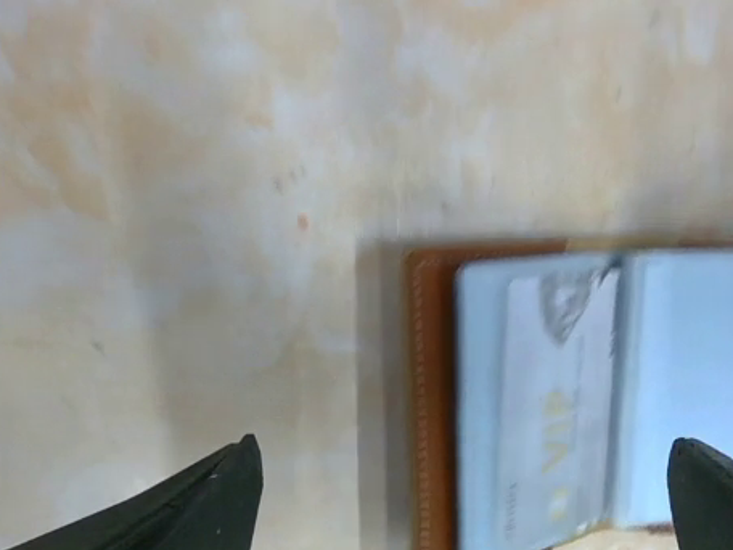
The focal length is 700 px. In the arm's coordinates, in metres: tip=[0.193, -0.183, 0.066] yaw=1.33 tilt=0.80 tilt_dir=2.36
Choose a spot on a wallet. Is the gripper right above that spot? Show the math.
Wallet: at (680, 330)
Going straight down, the gripper lands at: (369, 397)
Gap right in the image: about 0.095 m
Gap up in the image: about 0.015 m
Image right, in the arm's axes = (cos(yaw), sin(yaw)) = (cos(1.33), sin(1.33)) = (0.238, 0.971)
Image up, in the arm's axes = (-sin(yaw), cos(yaw)) = (-0.971, 0.238)
Move = gap right * image right + gap up * image up = 0.095 * (0.238, 0.971) + 0.015 * (-0.971, 0.238) = (0.008, 0.096) m
New position = tip + move = (0.193, -0.183) + (0.008, 0.096) = (0.201, -0.087) m
Distance to move = sqrt(0.008^2 + 0.096^2) = 0.096 m
Lined up (within 0.02 m)? 0.096 >= 0.02, so no
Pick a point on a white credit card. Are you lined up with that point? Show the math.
White credit card: at (563, 303)
Going straight down, the gripper lands at: (369, 397)
Gap right in the image: about 0.058 m
Gap up in the image: about 0.024 m
Image right, in the arm's axes = (cos(yaw), sin(yaw)) = (cos(1.33), sin(1.33)) = (0.238, 0.971)
Image up, in the arm's axes = (-sin(yaw), cos(yaw)) = (-0.971, 0.238)
Move = gap right * image right + gap up * image up = 0.058 * (0.238, 0.971) + 0.024 * (-0.971, 0.238) = (-0.009, 0.062) m
New position = tip + move = (0.193, -0.183) + (-0.009, 0.062) = (0.184, -0.121) m
Distance to move = sqrt((-0.009)^2 + 0.062^2) = 0.063 m
Lined up (within 0.02 m)? 0.063 >= 0.02, so no
